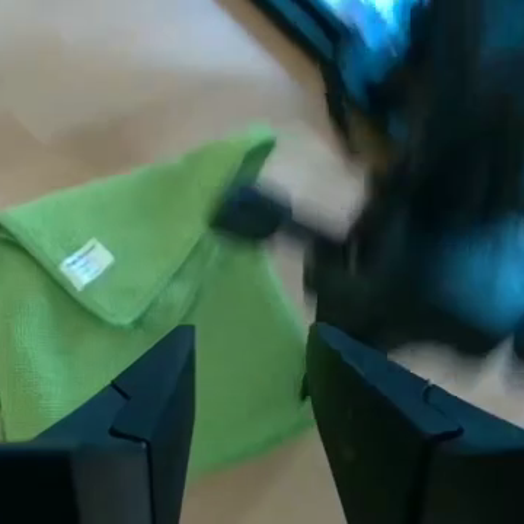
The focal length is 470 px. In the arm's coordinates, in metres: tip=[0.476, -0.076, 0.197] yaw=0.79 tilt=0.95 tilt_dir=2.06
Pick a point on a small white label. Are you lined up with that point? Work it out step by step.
Small white label: at (89, 261)
Spot straight below the gripper: (93, 466)
Offset right in the image ≈ -0.019 m
Offset up in the image ≈ 0.123 m
Image right, in the arm's axes = (cos(yaw), sin(yaw)) = (cos(0.79), sin(0.79)) = (0.704, 0.710)
Image up, in the arm's axes = (-sin(yaw), cos(yaw)) = (-0.710, 0.704)
Move = offset right × image right + offset up × image up = -0.019 × (0.704, 0.710) + 0.123 × (-0.710, 0.704) = (-0.101, 0.073) m
Goal = tip + move = (0.476, -0.076) + (-0.101, 0.073) = (0.375, -0.003) m
Length of the move = √((-0.101)² + 0.073²) = 0.125 m
Lined up (within 0.02 m)? 0.125 ≥ 0.02, so no
